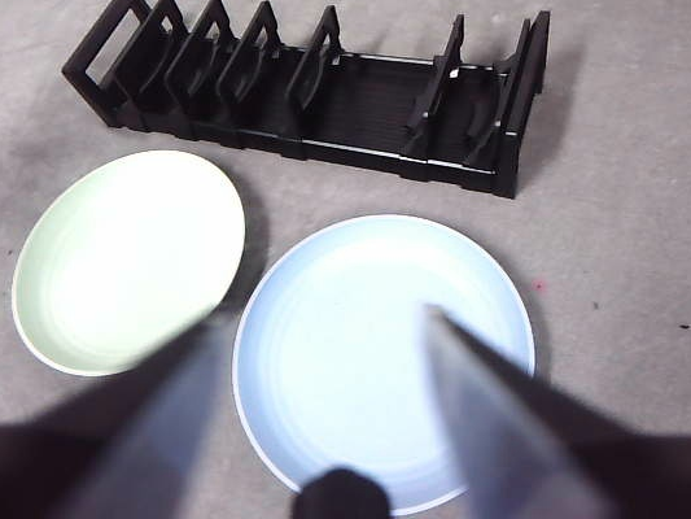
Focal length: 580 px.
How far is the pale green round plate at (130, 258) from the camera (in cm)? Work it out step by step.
Real size ≈ 20.1 cm
Edge pixels: (19, 332), (232, 187)
Apparent size = √((232 - 19)² + (332 - 187)²) = 258 px
Depth = focal length × real size / apparent size = 580 × 20.1 / 258 = 45.2 cm
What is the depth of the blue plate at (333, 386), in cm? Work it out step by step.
Real size ≈ 19.5 cm
Edge pixels: (307, 481), (451, 230)
Apparent size = √((451 - 307)² + (481 - 230)²) = 289 px
Depth = focal length × real size / apparent size = 580 × 19.5 / 289 = 39.1 cm
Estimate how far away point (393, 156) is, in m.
0.465
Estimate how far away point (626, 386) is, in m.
0.362
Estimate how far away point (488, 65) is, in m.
0.484
